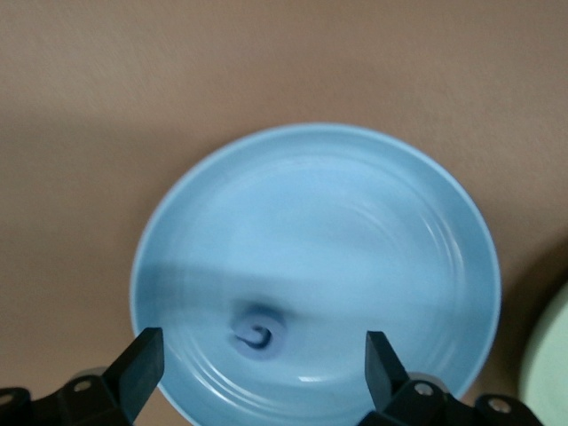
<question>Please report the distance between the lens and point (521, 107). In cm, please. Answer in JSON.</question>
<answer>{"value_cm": 18.7}</answer>
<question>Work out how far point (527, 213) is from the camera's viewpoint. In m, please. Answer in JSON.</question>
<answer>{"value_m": 0.201}</answer>
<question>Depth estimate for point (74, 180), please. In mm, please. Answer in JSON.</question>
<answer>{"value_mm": 192}</answer>
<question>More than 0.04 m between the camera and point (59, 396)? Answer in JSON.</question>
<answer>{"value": true}</answer>
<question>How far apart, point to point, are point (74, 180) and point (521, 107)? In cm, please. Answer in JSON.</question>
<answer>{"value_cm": 25.2}</answer>
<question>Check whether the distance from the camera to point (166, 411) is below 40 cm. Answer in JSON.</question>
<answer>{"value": true}</answer>
